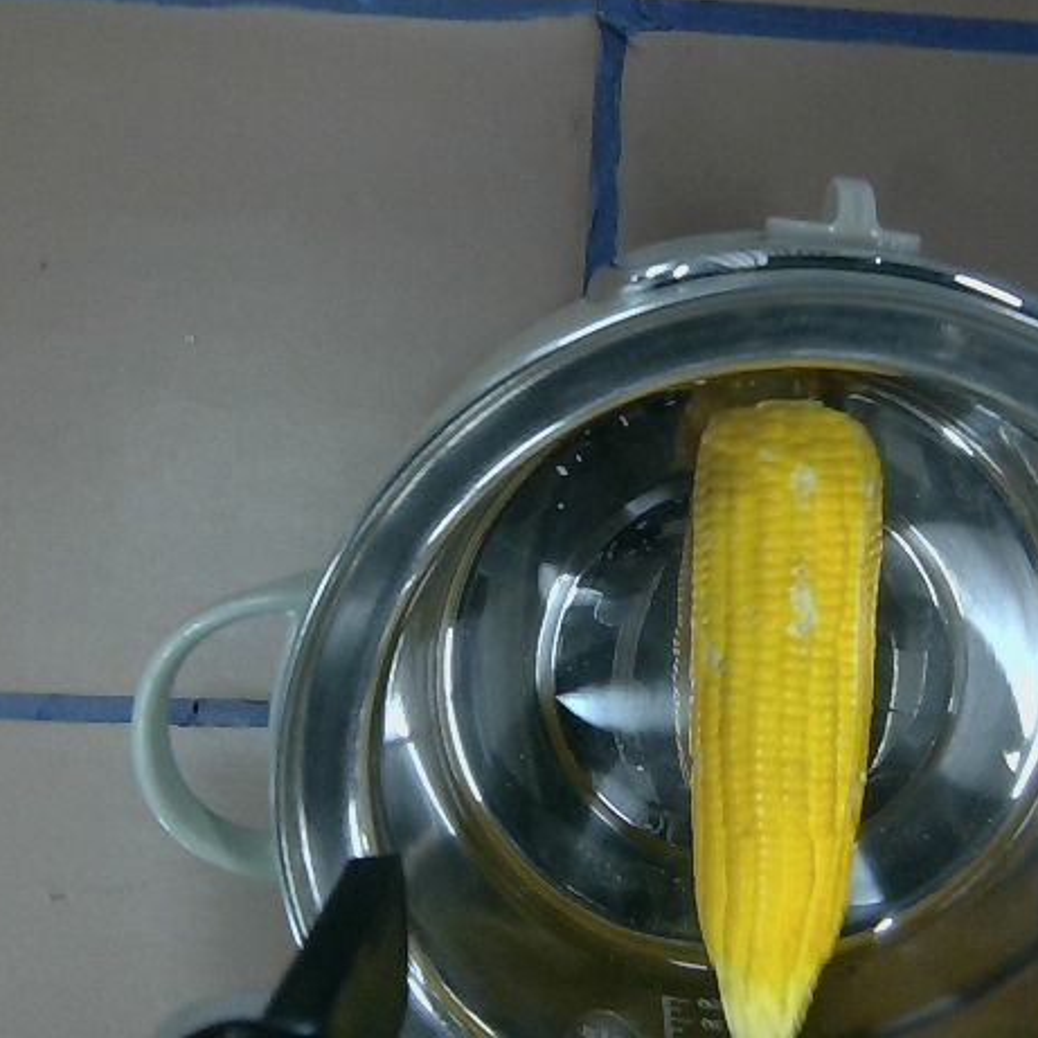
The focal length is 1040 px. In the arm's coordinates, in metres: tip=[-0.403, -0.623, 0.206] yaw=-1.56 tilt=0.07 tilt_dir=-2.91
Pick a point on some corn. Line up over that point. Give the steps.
Corn: at (786, 543)
Where the gripper would land: (667, 601)
Gap right in the image ≈ 0.028 m
Gap up in the image ≈ 0.028 m
Image right, in the arm's axes = (cos(yaw), sin(yaw)) = (cos(-1.56), sin(-1.56)) = (0.011, -1.000)
Image up, in the arm's axes = (-sin(yaw), cos(yaw)) = (1.000, 0.011)
Move = gap right * image right + gap up * image up = 0.028 * (0.011, -1.000) + 0.028 * (1.000, 0.011) = (0.028, -0.028) m
New position = tip + move = (-0.403, -0.623) + (0.028, -0.028) = (-0.375, -0.651) m
Length of the move = sqrt(0.028^2 + (-0.028)^2) = 0.040 m
Lined up to begin with (within 0.02 m)? 0.040 >= 0.02, so no
